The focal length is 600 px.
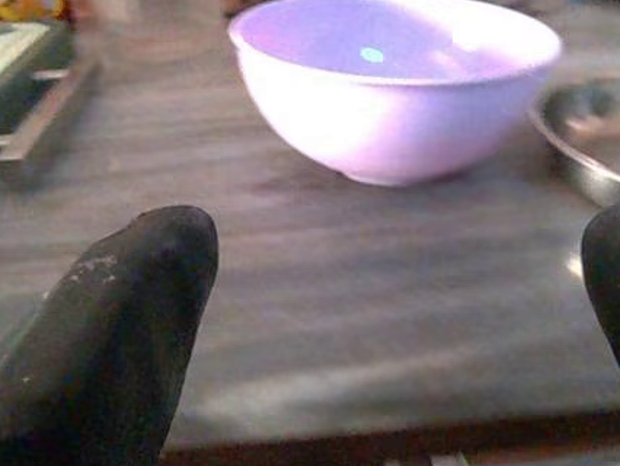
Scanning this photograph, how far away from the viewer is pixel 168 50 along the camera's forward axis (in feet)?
1.309

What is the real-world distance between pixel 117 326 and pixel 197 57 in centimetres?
36.3

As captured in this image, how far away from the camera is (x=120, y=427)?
6.9 cm

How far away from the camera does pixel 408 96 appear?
0.652 ft

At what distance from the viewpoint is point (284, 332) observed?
192 mm

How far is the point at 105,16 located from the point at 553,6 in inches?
15.67

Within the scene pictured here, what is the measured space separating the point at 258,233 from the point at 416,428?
0.101 m

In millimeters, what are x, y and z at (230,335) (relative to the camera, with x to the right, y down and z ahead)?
(-25, 33, 191)

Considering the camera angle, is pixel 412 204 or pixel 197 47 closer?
pixel 412 204

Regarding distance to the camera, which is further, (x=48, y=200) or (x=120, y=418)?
(x=48, y=200)

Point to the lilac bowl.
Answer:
(396, 74)

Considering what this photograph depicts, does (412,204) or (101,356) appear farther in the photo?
(412,204)

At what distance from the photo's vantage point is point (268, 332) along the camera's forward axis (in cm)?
19.2

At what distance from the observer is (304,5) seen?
0.295 metres

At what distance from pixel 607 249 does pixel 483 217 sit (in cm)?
15.7

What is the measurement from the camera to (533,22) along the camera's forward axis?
10.09 inches

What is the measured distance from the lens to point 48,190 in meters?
0.263

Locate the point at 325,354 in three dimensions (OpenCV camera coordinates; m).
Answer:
(0.005, 0.038, 0.185)
